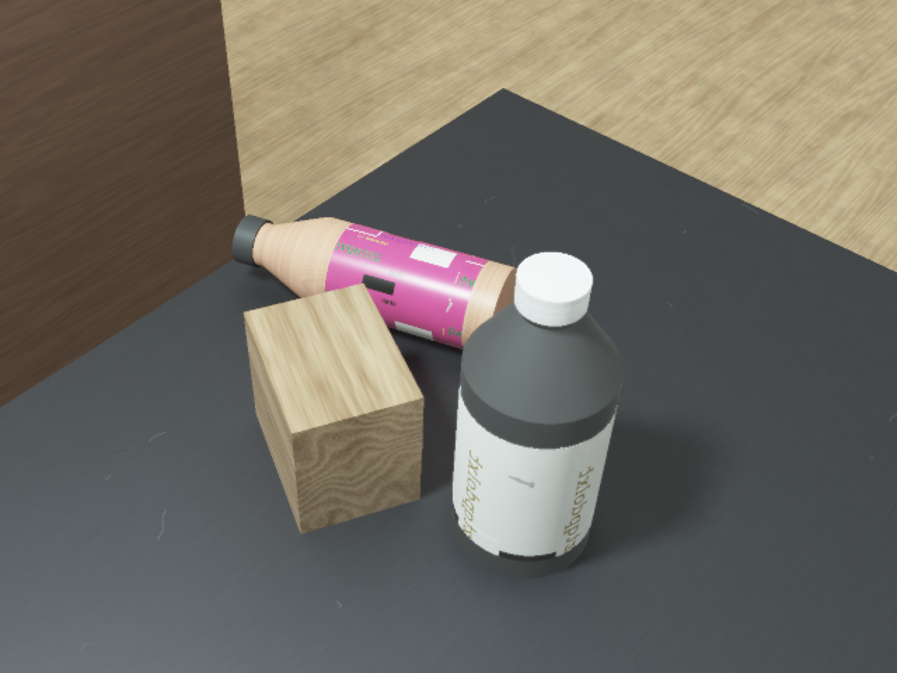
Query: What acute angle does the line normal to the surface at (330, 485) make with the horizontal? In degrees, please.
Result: 0
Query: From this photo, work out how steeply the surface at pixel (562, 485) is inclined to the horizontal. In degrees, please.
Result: 90
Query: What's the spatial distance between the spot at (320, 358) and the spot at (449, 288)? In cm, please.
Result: 11.0
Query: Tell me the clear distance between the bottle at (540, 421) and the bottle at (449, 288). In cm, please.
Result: 6.5
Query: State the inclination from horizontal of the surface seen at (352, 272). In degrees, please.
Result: 50
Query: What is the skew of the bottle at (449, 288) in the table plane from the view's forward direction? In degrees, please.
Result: 71
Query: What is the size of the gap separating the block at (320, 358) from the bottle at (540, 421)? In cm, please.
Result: 1.7
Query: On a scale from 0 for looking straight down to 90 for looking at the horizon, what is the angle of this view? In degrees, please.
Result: 45
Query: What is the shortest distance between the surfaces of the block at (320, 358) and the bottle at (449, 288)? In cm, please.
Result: 3.3
